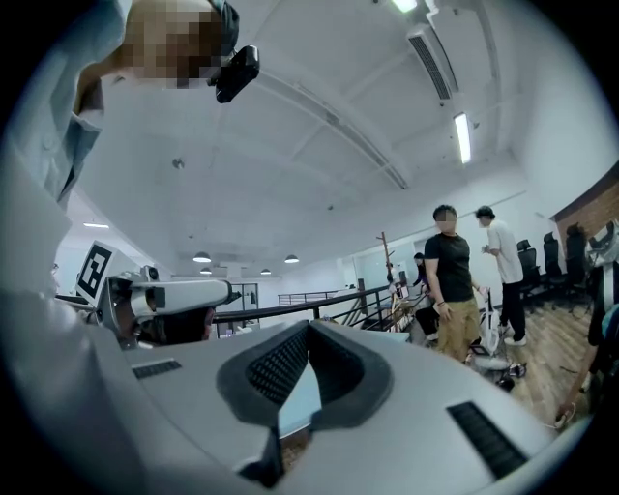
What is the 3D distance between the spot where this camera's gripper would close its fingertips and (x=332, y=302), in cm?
167.2

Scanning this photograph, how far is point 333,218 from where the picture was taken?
17.209ft

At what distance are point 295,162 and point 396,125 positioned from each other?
6.751 ft

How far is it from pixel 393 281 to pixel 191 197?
4.59 meters

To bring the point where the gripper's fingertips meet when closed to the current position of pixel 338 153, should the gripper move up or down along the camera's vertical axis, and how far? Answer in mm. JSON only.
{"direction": "up", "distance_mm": 1989}

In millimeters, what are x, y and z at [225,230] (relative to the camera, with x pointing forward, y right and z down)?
(4645, -3019, -644)

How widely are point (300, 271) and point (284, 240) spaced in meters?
1.52

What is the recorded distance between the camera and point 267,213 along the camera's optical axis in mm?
4335

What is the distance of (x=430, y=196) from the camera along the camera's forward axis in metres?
2.96

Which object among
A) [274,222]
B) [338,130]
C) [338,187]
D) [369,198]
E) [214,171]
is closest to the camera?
[338,130]

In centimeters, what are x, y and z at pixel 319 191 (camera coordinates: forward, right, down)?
(381.3, 20.1, -155.7)

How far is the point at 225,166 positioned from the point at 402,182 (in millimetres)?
4214

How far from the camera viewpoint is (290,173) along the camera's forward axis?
3.06m

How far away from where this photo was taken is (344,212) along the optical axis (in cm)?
491.2

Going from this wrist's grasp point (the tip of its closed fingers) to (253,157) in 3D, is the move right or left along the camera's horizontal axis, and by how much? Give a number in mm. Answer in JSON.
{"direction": "left", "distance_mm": 1148}

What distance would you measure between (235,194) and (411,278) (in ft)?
20.91

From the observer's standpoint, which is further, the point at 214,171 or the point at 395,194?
the point at 395,194

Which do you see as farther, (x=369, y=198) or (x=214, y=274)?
(x=214, y=274)

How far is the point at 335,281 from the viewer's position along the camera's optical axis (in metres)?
5.42

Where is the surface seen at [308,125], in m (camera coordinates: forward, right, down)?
(1.994, -0.070, -2.056)

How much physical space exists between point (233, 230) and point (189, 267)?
3.28 metres

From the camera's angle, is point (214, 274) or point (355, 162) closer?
point (355, 162)

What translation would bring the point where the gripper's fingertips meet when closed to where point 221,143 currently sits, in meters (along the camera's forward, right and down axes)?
(1.939, -1.621, -1.958)

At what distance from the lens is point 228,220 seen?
4.26 m

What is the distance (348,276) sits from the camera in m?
5.57

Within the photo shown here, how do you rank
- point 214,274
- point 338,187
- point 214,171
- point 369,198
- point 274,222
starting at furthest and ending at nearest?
1. point 214,274
2. point 274,222
3. point 369,198
4. point 338,187
5. point 214,171

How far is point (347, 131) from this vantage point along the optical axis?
2037mm
